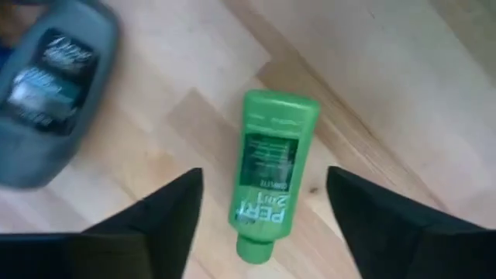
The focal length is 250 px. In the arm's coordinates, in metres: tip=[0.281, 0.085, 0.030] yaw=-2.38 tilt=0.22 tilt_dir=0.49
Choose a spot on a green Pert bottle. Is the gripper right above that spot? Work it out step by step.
Green Pert bottle: at (266, 167)
Spot straight below the gripper: (272, 179)
Offset right in the image ≈ -0.002 m
Offset up in the image ≈ 0.005 m
Image right, in the arm's axes = (cos(yaw), sin(yaw)) = (cos(-2.38), sin(-2.38)) = (-0.724, -0.690)
Image up, in the arm's axes = (-sin(yaw), cos(yaw)) = (0.690, -0.724)
Move = offset right * image right + offset up * image up = -0.002 * (-0.724, -0.690) + 0.005 * (0.690, -0.724) = (0.005, -0.002) m
Goal = tip + move = (0.281, 0.085) + (0.005, -0.002) = (0.286, 0.083) m
Length of the move = sqrt(0.005^2 + (-0.002)^2) = 0.005 m
Lined up (within 0.02 m)? 0.005 < 0.02, so yes
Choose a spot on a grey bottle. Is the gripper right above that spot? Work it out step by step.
Grey bottle: at (50, 92)
Spot straight below the gripper: (272, 179)
Offset right in the image ≈ -0.113 m
Offset up in the image ≈ 0.036 m
Image right, in the arm's axes = (cos(yaw), sin(yaw)) = (cos(-2.38), sin(-2.38)) = (-0.724, -0.690)
Image up, in the arm's axes = (-sin(yaw), cos(yaw)) = (0.690, -0.724)
Move = offset right * image right + offset up * image up = -0.113 * (-0.724, -0.690) + 0.036 * (0.690, -0.724) = (0.107, 0.052) m
Goal = tip + move = (0.281, 0.085) + (0.107, 0.052) = (0.388, 0.137) m
Length of the move = sqrt(0.107^2 + 0.052^2) = 0.119 m
Lined up (within 0.02 m)? 0.119 >= 0.02, so no
